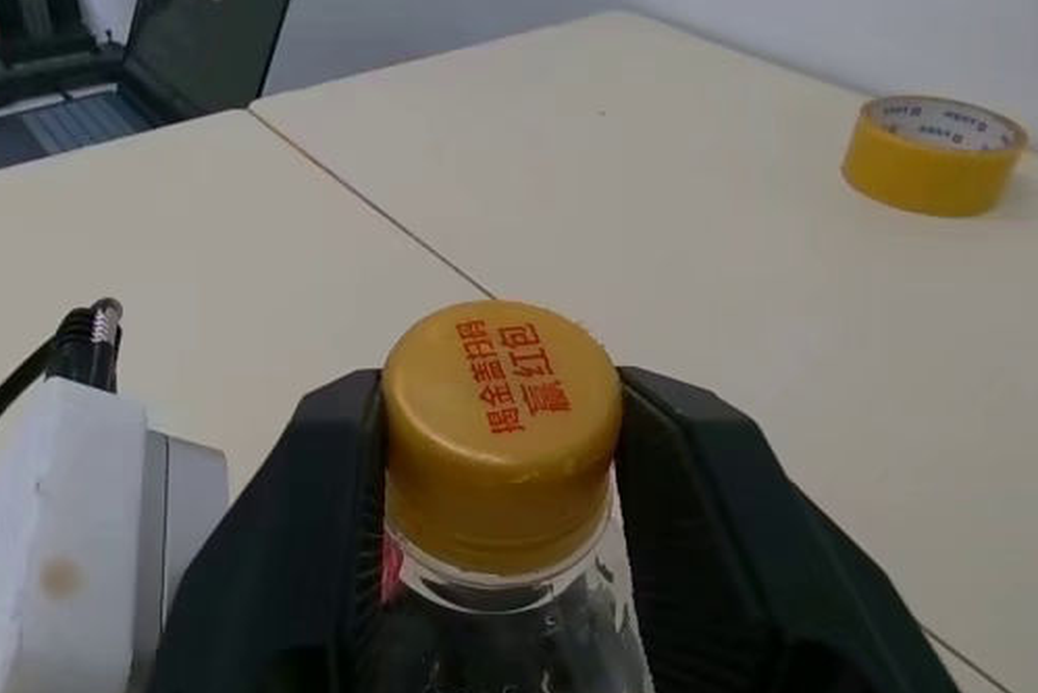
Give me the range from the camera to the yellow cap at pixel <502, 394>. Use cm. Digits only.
8.9
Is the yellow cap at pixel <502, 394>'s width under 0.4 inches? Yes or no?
No
